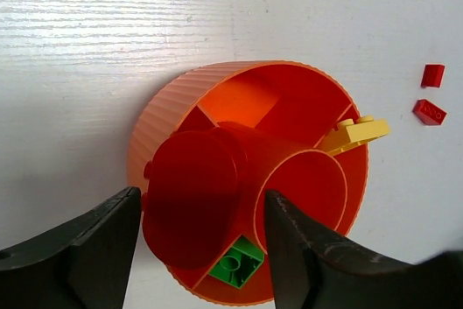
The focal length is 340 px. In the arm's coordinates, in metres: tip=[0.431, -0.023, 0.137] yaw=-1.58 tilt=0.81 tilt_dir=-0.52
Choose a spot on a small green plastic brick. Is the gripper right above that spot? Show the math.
Small green plastic brick: at (243, 258)
Going straight down, the gripper lands at: (200, 195)
Error right in the image ≈ 0.050 m
Error up in the image ≈ -0.064 m
Image right, in the arm's axes = (cos(yaw), sin(yaw)) = (cos(-1.58), sin(-1.58)) = (-0.009, -1.000)
Image up, in the arm's axes = (-sin(yaw), cos(yaw)) = (1.000, -0.009)
Move = error right × image right + error up × image up = 0.050 × (-0.009, -1.000) + (-0.064) × (1.000, -0.009) = (-0.064, -0.049) m
New position = tip + move = (0.431, -0.023) + (-0.064, -0.049) = (0.367, -0.072) m
Distance to move = √((-0.064)² + (-0.049)²) = 0.081 m
Lined up (within 0.02 m)? 0.081 ≥ 0.02, so no
